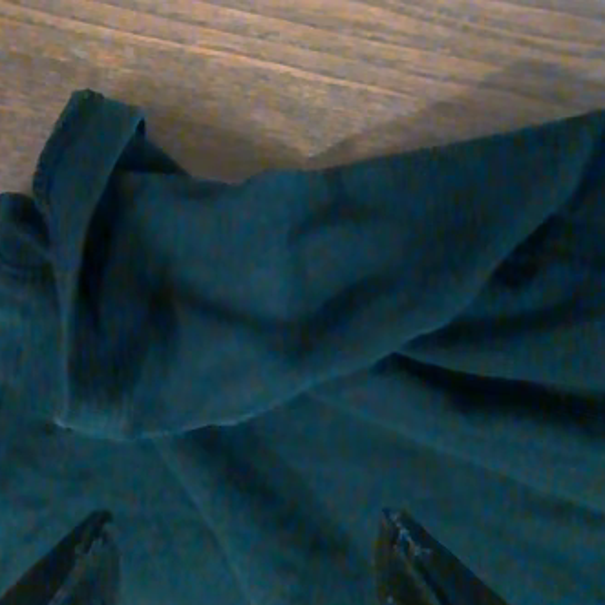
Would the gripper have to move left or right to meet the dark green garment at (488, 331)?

right

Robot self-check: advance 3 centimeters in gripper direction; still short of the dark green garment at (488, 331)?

yes

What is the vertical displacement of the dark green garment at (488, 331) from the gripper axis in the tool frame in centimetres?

0.1 centimeters up

